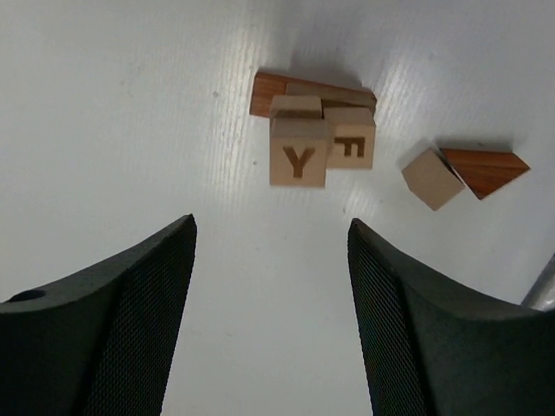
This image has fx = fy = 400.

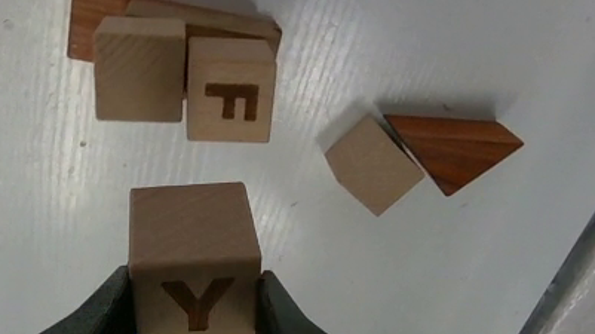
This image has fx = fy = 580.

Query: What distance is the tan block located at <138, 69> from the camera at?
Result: I'd estimate 19.4 cm.
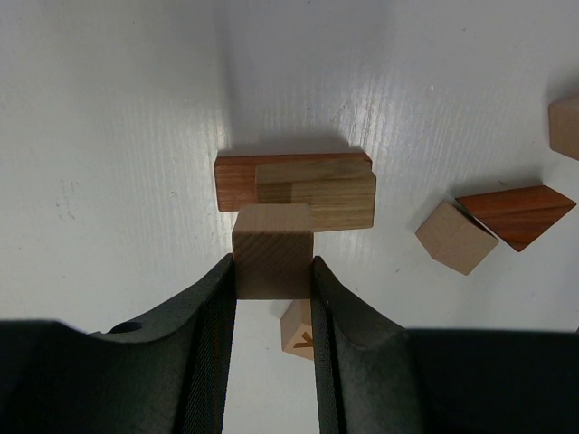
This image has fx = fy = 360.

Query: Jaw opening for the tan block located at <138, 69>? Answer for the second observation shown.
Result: Looks like 3.0 cm.
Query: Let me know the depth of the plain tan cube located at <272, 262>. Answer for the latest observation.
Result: It's 13.7 cm away.
